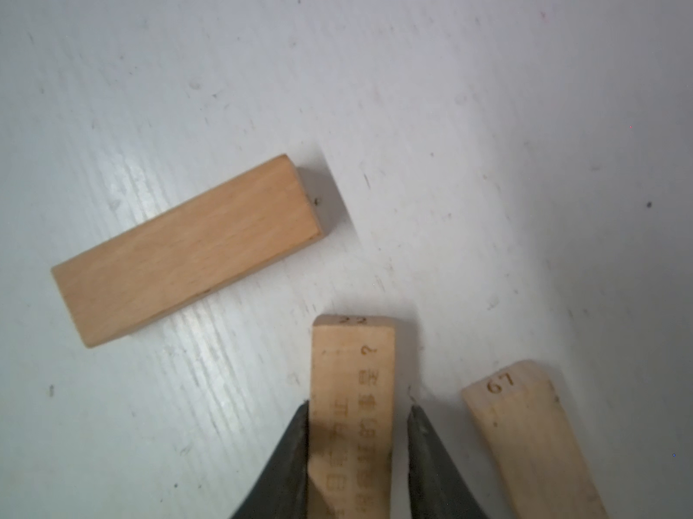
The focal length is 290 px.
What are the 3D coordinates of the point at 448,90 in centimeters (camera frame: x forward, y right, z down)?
(9.8, 3.5, -5.4)

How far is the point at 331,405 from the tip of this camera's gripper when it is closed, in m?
0.017

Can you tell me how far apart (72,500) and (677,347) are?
0.215 m

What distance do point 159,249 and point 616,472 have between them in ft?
0.548

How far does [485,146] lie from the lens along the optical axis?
9.9cm

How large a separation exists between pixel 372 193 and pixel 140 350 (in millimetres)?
93

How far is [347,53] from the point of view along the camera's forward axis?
9.9 centimetres

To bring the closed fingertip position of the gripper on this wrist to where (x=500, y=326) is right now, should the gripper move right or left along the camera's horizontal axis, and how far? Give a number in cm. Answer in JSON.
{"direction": "right", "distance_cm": 4.9}

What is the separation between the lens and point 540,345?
0.100 meters

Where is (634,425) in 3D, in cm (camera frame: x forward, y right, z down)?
(10.1, 10.3, 5.5)

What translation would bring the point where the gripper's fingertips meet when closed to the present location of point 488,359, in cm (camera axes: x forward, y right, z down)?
(0.3, 4.5, -1.9)

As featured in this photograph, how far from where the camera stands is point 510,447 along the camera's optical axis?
3.38 inches

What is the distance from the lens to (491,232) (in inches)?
3.89

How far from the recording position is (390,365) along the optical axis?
8.4 cm

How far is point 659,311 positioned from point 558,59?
0.297 feet

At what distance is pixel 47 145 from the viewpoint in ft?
0.335

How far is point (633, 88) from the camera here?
9.9cm

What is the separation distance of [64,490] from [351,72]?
16.3 cm

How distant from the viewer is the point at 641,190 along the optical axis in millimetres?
99

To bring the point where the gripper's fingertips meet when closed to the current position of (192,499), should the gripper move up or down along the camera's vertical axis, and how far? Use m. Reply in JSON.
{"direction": "down", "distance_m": 0.025}

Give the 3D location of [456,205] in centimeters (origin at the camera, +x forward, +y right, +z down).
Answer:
(9.8, 3.8, -1.7)

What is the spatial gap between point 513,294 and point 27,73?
0.181m
